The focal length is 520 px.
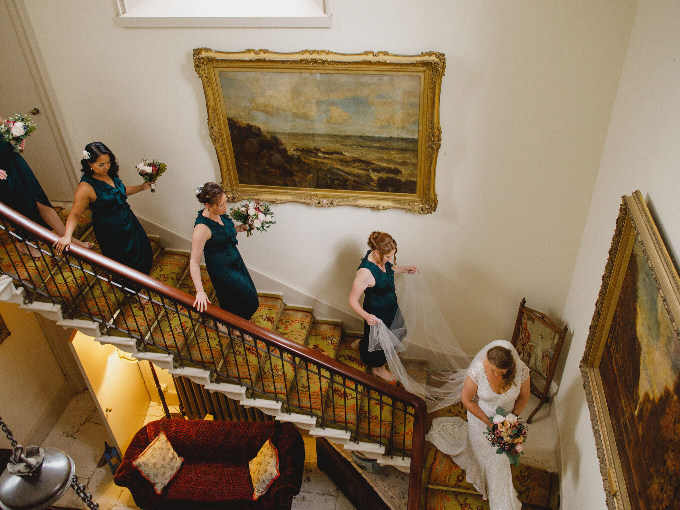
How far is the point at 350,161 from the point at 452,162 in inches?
35.4

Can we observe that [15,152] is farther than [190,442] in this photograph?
No

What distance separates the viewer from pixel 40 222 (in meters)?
4.84

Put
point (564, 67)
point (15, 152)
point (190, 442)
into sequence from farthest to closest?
point (190, 442)
point (15, 152)
point (564, 67)

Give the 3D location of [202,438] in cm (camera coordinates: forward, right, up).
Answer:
(598, -157, -210)

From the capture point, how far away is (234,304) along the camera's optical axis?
15.6 feet

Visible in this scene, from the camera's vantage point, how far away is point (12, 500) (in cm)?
187

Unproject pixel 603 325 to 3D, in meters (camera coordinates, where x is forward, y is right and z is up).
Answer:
(3.36, 1.71, -0.46)

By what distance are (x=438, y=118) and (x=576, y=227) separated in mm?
1544

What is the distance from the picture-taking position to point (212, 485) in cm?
565

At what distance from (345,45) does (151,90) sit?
1.86 metres

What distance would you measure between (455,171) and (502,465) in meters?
2.47

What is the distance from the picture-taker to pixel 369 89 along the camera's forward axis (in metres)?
4.30

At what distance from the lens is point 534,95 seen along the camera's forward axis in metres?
4.01

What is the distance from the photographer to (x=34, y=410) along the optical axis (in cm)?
668

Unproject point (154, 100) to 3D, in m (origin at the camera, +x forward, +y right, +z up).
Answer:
(4.82, -1.69, 1.41)

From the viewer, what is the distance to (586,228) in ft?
14.5

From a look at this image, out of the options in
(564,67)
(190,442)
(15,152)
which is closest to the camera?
(564,67)

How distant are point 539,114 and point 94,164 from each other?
138 inches

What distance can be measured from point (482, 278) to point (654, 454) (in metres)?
2.80

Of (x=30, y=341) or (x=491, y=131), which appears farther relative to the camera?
(x=30, y=341)

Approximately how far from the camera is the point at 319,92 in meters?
4.41
